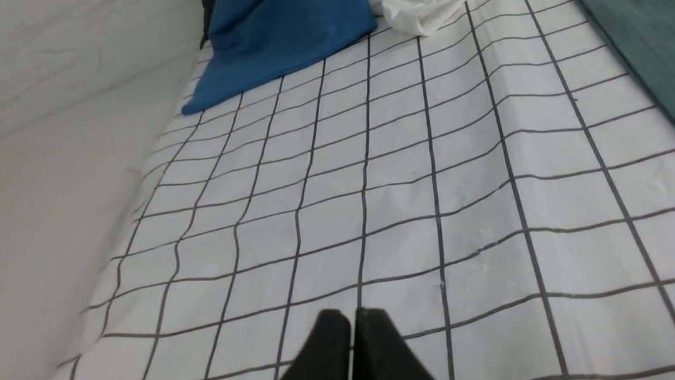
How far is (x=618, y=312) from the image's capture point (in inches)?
9.28

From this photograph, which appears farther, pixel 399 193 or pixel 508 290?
pixel 399 193

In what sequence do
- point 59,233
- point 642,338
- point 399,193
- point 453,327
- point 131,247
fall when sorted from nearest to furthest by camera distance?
point 642,338 → point 453,327 → point 399,193 → point 131,247 → point 59,233

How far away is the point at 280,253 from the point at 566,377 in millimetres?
195

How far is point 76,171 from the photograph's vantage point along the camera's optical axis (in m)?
0.67

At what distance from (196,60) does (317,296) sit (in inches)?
19.55

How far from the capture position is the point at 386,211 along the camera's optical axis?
1.148 ft

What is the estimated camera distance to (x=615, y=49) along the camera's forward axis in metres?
0.37

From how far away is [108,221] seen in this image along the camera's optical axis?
0.54 meters

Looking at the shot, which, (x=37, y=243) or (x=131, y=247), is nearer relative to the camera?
(x=131, y=247)

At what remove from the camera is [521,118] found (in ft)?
1.13

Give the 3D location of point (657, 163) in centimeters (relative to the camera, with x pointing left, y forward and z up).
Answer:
(-16.1, 28.6, 1.3)

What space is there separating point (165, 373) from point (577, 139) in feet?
0.89

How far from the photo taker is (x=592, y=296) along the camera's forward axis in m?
0.24

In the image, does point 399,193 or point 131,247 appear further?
point 131,247

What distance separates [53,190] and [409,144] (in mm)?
462

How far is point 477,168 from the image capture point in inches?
13.39

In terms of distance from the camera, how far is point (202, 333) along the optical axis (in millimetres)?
340

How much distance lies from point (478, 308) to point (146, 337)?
0.21 m

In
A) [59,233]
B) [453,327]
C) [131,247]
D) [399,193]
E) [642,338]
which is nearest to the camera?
[642,338]

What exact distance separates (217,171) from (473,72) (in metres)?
0.23

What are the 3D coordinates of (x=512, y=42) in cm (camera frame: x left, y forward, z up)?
(-12.8, 42.0, 10.8)

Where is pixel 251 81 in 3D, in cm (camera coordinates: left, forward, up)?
(9.0, 59.5, 11.3)
